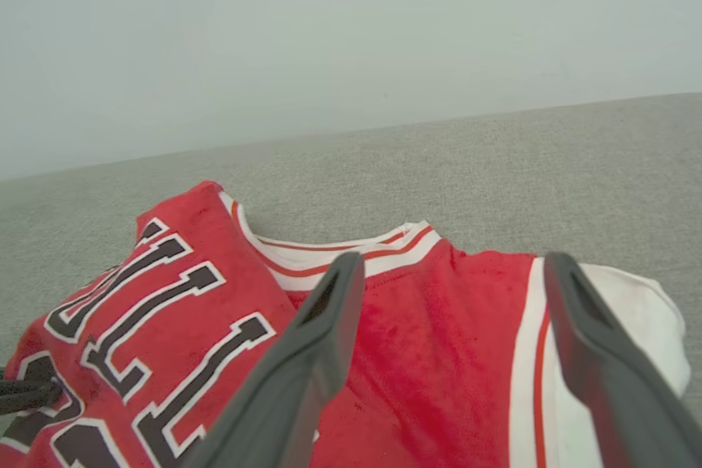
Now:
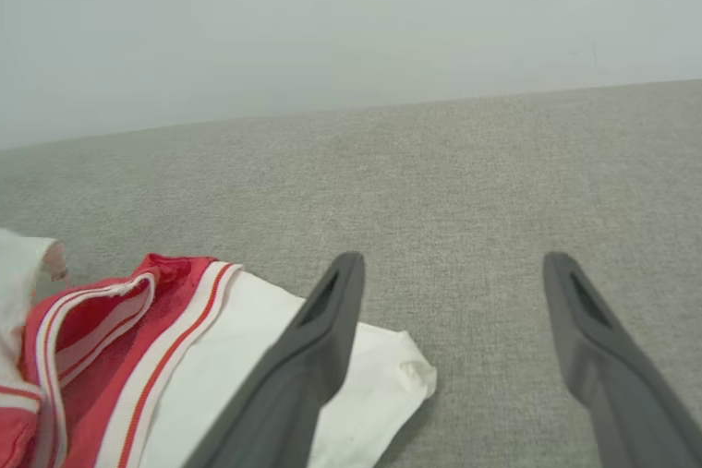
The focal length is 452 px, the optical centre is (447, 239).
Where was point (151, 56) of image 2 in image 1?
[149, 89]
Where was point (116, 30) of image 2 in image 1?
[115, 65]
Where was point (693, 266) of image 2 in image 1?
[646, 260]
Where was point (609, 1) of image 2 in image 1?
[577, 26]
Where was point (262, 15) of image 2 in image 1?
[254, 48]
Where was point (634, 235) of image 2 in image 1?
[594, 235]
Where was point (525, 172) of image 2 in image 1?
[498, 183]
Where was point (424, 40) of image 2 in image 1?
[407, 67]
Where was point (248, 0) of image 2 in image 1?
[240, 34]
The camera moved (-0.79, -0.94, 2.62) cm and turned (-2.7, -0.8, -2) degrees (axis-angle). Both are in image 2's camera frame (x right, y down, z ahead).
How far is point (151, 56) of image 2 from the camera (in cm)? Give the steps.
Match in image 1: (149, 89)
Lens distortion: small
Without the rotation = (149, 89) rotated by (2.7, 0.8, 2) degrees = (159, 56)
Disparity in x = 159 - 151 = 8 px, too small to triangulate
Estimated depth: about 55.2 cm
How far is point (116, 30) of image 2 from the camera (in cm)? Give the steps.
Match in image 1: (115, 65)
Lens distortion: too large to triangulate
Estimated depth: about 53.2 cm
